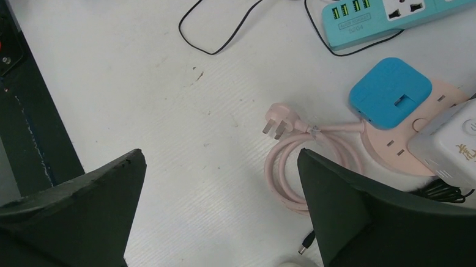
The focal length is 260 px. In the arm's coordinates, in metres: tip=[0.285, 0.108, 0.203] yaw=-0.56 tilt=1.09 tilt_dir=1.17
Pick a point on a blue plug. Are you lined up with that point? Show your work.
Blue plug: pixel (391, 91)
Spot straight below the gripper: (265, 164)
Gap right in the image ≈ 0.131 m
Gap up in the image ≈ 0.069 m
Image right, in the arm's axes = (cos(yaw), sin(yaw)) = (cos(-0.56), sin(-0.56)) = (0.847, -0.531)
Image up, in the arm's axes = (-sin(yaw), cos(yaw)) = (0.531, 0.847)
Move = gap right × image right + gap up × image up = 0.131 × (0.847, -0.531) + 0.069 × (0.531, 0.847) = (0.148, -0.011) m
Goal = tip + move = (0.285, 0.108) + (0.148, -0.011) = (0.433, 0.097) m
Distance to move = √(0.148² + (-0.011)²) = 0.148 m
Lined up (within 0.02 m)? 0.148 ≥ 0.02, so no
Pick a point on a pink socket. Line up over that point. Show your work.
Pink socket: pixel (393, 146)
Spot straight below the gripper: (265, 164)
Gap right in the image ≈ 0.133 m
Gap up in the image ≈ 0.016 m
Image right, in the arm's axes = (cos(yaw), sin(yaw)) = (cos(-0.56), sin(-0.56)) = (0.847, -0.531)
Image up, in the arm's axes = (-sin(yaw), cos(yaw)) = (0.531, 0.847)
Move = gap right × image right + gap up × image up = 0.133 × (0.847, -0.531) + 0.016 × (0.531, 0.847) = (0.121, -0.057) m
Goal = tip + move = (0.285, 0.108) + (0.121, -0.057) = (0.406, 0.051) m
Distance to move = √(0.121² + (-0.057)²) = 0.134 m
Already lined up (within 0.02 m)? 0.134 ≥ 0.02, so no
